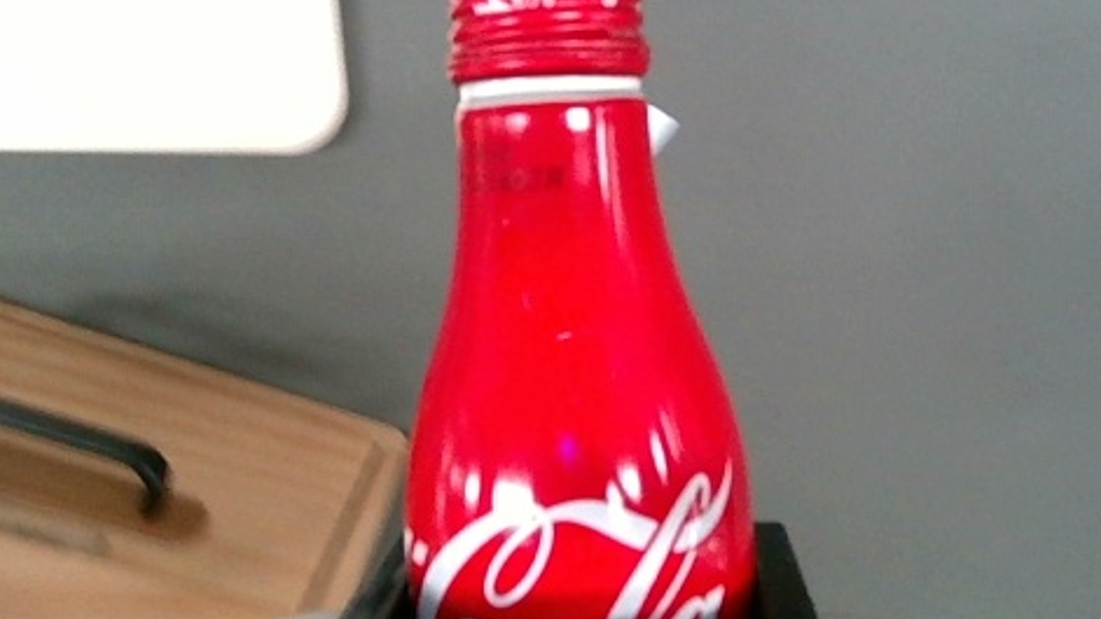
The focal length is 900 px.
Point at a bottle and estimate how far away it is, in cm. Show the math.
Pixel: (578, 512)
Opposite edges: (428, 378), (721, 378)
Size in pixels = 721 - 428 = 293 px
Physical size ~ 3.9 cm
Distance from the camera = focal length * physical size / size in pixels = 900 * 3.9 / 293 = 12.0 cm
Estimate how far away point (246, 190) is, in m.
0.487
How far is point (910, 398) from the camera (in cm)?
55.3
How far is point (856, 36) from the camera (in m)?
0.470
